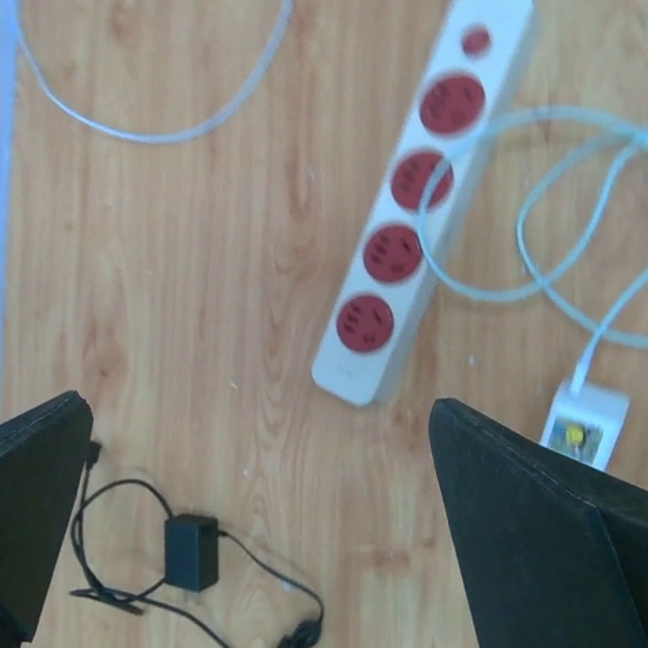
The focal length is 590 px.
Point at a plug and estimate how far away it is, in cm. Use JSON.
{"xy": [192, 529], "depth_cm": 42.7}
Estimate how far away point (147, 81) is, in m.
0.50
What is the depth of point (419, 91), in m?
0.34
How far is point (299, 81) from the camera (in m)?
0.42
